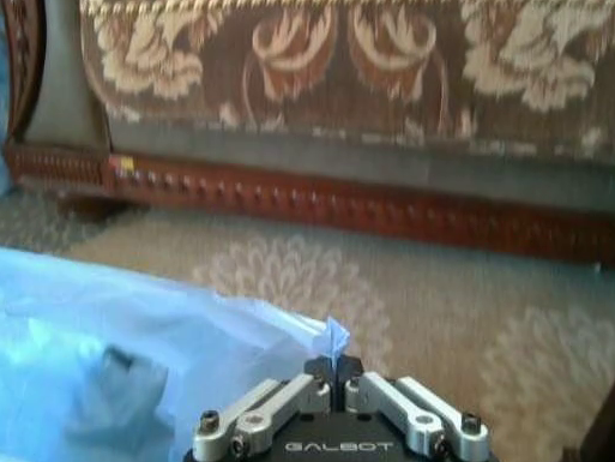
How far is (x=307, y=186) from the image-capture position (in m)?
0.804

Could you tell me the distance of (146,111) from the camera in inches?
27.70

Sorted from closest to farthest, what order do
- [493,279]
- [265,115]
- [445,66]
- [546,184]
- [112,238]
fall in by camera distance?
[445,66] < [265,115] < [546,184] < [493,279] < [112,238]

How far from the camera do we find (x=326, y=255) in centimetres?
90.2

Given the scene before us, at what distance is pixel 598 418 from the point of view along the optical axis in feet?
1.585

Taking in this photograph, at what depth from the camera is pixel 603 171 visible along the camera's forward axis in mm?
699

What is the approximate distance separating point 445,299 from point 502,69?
1.200ft

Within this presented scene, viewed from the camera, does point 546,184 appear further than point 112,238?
No

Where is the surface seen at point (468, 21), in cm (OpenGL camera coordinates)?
(23.5, 23.0, -57.6)

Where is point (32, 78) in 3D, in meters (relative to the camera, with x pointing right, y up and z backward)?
(-0.558, 0.232, -0.793)

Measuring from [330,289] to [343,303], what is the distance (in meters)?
0.039

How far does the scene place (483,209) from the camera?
2.508ft

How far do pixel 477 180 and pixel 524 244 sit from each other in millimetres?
141

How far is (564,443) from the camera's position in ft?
1.971

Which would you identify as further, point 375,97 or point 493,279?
point 493,279

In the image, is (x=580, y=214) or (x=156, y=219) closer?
(x=580, y=214)

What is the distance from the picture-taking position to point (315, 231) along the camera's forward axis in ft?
3.149

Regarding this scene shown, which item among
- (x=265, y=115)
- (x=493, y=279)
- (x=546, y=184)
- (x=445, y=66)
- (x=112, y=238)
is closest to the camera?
(x=445, y=66)

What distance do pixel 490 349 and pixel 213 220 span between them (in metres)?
0.656

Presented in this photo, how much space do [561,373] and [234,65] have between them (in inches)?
27.32

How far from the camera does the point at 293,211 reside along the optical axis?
82.5 centimetres

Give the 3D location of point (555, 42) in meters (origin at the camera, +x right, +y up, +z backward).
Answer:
(0.358, 0.204, -0.567)

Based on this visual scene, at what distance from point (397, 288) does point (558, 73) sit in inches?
16.07
